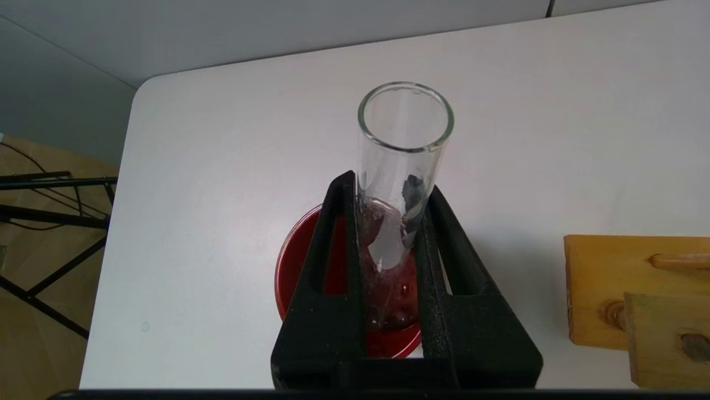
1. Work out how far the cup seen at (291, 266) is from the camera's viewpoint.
Around 18.7 centimetres.
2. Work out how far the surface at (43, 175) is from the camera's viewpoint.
Around 138.3 centimetres.
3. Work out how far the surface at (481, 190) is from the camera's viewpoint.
Around 25.1 centimetres.
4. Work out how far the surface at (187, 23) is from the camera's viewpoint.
Around 28.6 centimetres.
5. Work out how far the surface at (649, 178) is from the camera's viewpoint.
Around 22.0 centimetres.
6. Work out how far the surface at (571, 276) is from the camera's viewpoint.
Around 21.1 centimetres.
